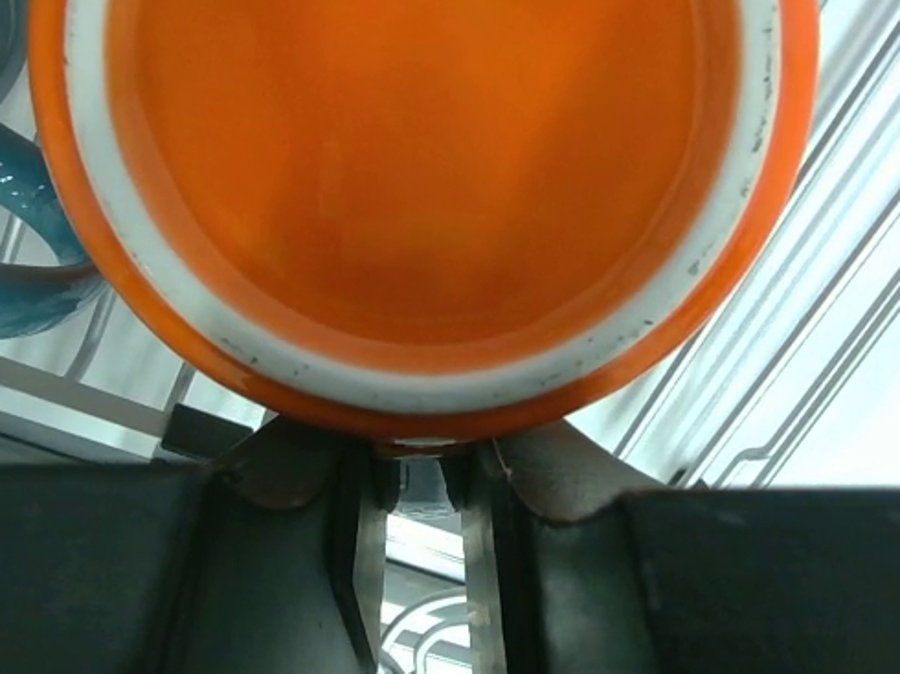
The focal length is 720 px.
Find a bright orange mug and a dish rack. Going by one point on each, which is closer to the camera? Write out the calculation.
Bright orange mug: pixel (423, 101), depth ≈ 8.6 cm
Dish rack: pixel (889, 213), depth ≈ 23.2 cm
Depths: 8.6 < 23.2
Closer to the camera: bright orange mug
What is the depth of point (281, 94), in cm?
8.6
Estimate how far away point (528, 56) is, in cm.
8.4
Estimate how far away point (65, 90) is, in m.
0.071
